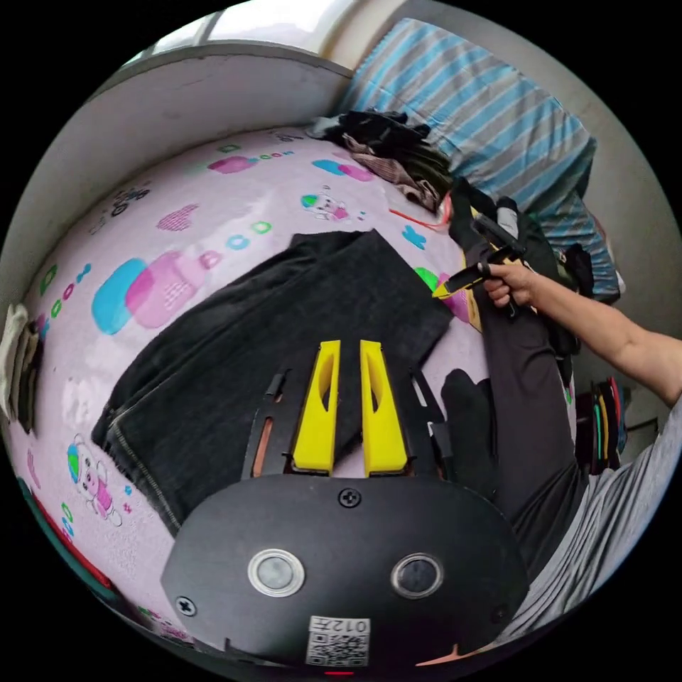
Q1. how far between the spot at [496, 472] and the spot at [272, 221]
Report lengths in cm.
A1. About 70.2 cm apart.

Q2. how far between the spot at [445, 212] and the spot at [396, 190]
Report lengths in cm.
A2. About 23.2 cm apart.

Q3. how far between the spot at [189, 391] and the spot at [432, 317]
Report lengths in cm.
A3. About 47.7 cm apart.

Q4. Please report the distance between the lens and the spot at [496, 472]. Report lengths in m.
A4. The camera is 0.245 m from the spot at [496, 472].

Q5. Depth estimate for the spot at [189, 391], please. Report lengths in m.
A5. Roughly 0.220 m.

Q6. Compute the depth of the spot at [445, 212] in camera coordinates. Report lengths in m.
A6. Around 0.663 m.

